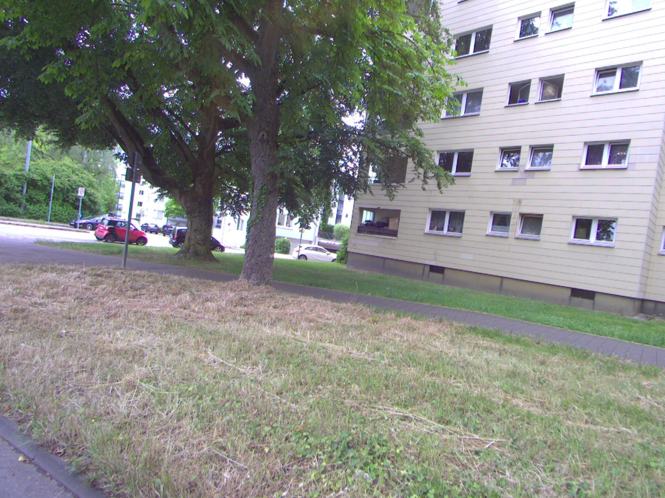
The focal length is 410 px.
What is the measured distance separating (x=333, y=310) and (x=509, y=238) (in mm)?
11900

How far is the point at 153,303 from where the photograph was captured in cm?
625

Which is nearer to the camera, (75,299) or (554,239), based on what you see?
(75,299)

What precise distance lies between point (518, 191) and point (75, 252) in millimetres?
16949

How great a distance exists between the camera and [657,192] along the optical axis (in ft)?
44.7

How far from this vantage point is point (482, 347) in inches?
225

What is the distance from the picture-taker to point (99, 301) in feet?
19.5

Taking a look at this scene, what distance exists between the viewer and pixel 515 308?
1196cm

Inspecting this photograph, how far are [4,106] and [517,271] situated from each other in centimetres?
1908

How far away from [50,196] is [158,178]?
107 feet

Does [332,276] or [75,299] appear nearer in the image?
[75,299]

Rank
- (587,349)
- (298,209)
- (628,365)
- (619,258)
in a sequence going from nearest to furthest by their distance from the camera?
(628,365) → (587,349) → (619,258) → (298,209)

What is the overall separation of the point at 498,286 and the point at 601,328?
7.54m

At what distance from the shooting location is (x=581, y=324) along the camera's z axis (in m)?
9.61

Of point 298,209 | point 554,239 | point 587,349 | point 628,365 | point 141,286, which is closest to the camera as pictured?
point 628,365

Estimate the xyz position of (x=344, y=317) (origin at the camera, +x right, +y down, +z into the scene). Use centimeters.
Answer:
(20, 106, 654)

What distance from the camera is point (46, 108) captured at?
1496cm

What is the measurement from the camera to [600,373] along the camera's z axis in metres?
4.88

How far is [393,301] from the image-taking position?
35.2 feet

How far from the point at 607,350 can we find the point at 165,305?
7.40 metres

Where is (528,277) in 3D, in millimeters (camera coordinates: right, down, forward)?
(7680, 1097, 15666)

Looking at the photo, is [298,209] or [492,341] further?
[298,209]

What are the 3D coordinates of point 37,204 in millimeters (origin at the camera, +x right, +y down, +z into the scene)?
(-26831, -3878, 39067)
